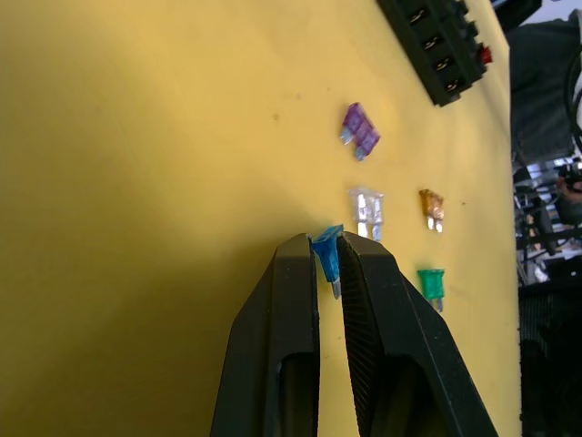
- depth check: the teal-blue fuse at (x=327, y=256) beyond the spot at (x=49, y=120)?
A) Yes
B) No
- A
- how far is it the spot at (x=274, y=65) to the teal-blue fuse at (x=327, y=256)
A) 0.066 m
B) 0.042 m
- A
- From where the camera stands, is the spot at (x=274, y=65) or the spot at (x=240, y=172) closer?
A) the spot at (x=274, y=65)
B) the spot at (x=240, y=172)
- B
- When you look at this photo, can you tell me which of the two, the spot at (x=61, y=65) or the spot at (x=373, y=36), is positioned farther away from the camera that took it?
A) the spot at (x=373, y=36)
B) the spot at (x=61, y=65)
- A
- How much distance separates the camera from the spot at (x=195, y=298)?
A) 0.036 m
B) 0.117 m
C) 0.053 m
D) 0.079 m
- D
